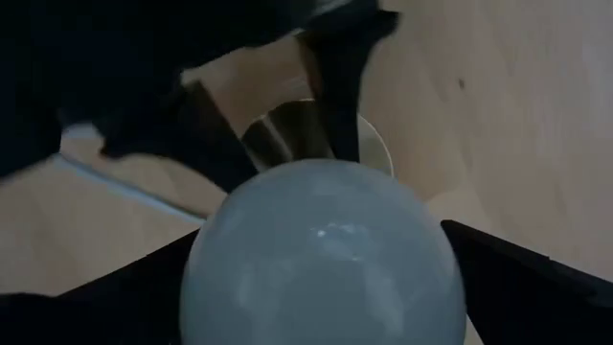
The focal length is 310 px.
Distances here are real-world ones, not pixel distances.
the spot at [113, 129] to the spot at [367, 126] dist: 13.2 centimetres
camera range to the spot at [240, 297]: 6.5 centimetres
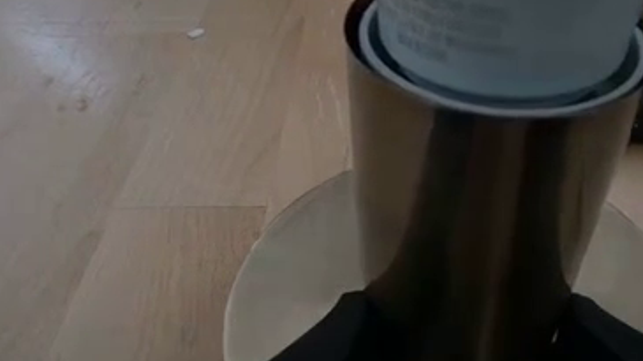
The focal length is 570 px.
the spot at [300, 94] to the spot at [171, 44] dist: 6.4 centimetres
camera range to the spot at [620, 247]: 12.2 centimetres
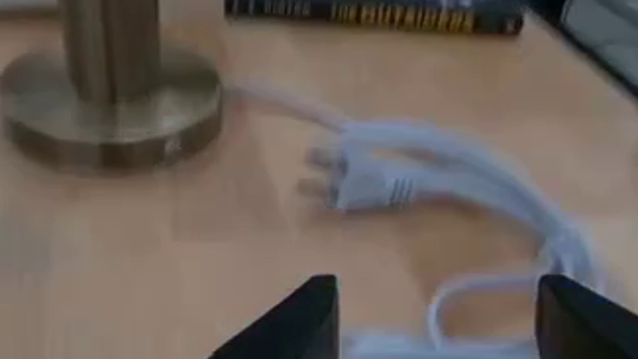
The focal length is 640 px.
the spot at [189, 338] to the spot at [252, 281] dist: 3.5 centimetres
camera range to the spot at [252, 281]: 24.5 centimetres
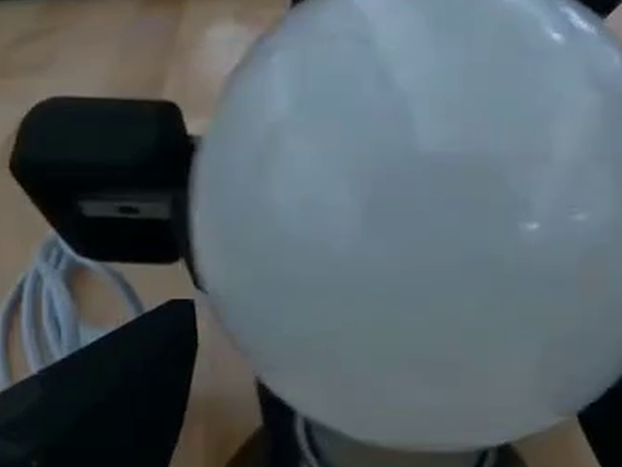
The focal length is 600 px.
the spot at [67, 67] to the spot at [288, 323] dist: 40.8 centimetres
camera range to the spot at [41, 366]: 22.0 centimetres
